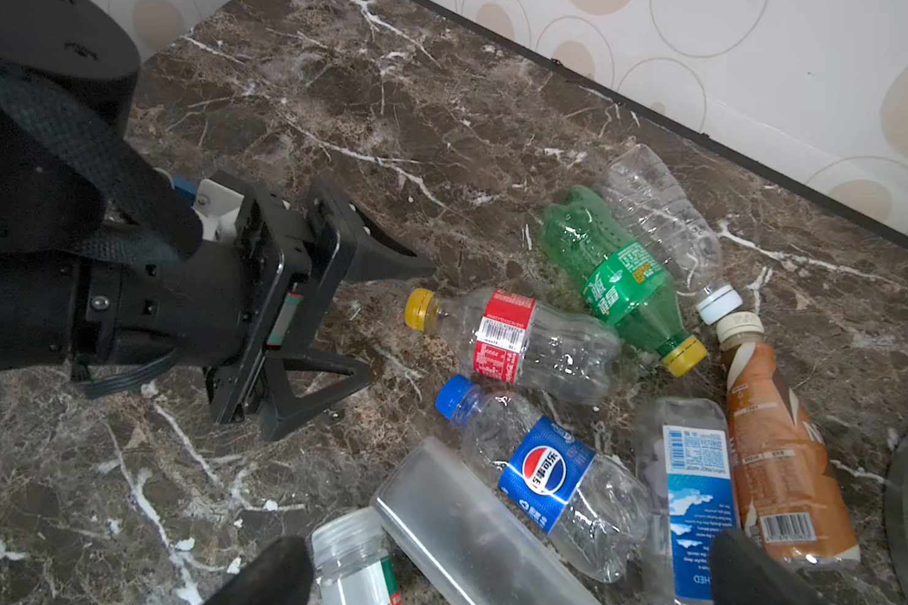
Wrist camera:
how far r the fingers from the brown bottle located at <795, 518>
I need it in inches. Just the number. 9.2
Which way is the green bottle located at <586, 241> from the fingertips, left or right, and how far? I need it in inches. 2.5 right
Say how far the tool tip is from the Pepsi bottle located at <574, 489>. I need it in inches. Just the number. 6.5
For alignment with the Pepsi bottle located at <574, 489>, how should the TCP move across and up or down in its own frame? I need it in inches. 1.6 right, 4.3 down
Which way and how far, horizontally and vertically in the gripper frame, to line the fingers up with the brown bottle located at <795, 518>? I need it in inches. 6.7 right, 4.7 down
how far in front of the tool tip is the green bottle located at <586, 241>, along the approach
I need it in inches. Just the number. 9.8
